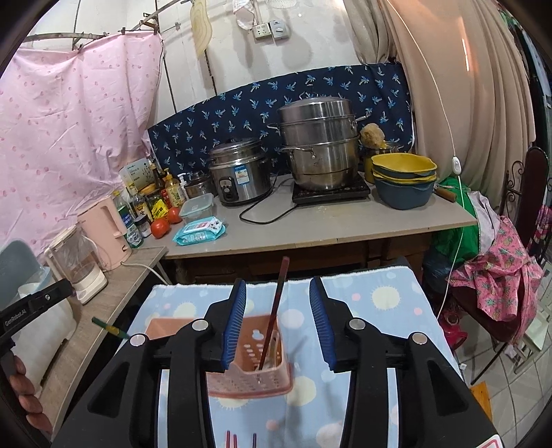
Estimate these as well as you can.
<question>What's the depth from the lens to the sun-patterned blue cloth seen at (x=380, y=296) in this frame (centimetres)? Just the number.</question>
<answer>39.0</answer>
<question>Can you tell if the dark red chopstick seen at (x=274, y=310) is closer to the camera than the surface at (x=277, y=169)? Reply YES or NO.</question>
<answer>YES.</answer>
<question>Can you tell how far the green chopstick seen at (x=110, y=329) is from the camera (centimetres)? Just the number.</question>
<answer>18.0</answer>
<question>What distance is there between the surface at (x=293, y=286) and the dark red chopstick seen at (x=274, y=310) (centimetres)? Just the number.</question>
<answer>23.9</answer>
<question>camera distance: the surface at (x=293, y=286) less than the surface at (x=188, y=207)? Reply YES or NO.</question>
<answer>YES.</answer>
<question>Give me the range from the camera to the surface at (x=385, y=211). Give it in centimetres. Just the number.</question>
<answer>62.8</answer>
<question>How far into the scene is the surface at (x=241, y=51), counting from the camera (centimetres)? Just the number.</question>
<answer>84.1</answer>
